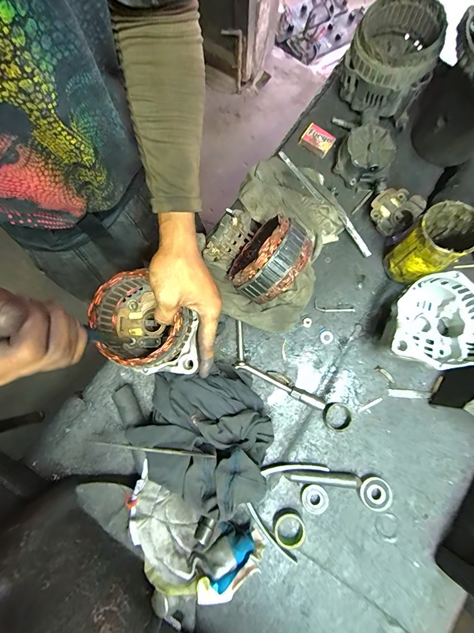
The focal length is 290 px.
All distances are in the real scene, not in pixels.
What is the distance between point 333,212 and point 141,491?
0.478 m

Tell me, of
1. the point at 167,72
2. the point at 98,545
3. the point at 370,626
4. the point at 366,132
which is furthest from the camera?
the point at 366,132

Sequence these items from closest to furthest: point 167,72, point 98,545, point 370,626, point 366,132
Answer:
1. point 167,72
2. point 98,545
3. point 370,626
4. point 366,132

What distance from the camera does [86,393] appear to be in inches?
16.33

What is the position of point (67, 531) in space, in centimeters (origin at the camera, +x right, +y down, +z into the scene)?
(-18.2, 23.0, 30.8)

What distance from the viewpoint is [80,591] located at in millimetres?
262

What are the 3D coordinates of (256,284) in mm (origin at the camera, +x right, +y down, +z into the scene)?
(24, -39, 353)

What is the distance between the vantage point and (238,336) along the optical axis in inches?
17.21

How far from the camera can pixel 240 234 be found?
0.446 m

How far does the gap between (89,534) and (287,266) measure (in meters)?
0.380

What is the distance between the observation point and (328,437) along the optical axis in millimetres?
411

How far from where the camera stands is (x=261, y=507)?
15.48 inches

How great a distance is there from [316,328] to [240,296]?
13.0 cm

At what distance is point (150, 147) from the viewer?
1.001 ft

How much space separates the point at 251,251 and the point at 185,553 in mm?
386

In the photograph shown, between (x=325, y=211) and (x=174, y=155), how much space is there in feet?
0.893

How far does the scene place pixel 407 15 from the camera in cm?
47.0

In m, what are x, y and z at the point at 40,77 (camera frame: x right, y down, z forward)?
(-0.134, -0.163, 0.197)

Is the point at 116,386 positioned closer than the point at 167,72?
No

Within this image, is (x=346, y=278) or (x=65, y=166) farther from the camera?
(x=346, y=278)

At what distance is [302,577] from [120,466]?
0.285 meters

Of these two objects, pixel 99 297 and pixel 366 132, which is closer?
pixel 99 297

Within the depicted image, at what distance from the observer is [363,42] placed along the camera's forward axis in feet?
1.449
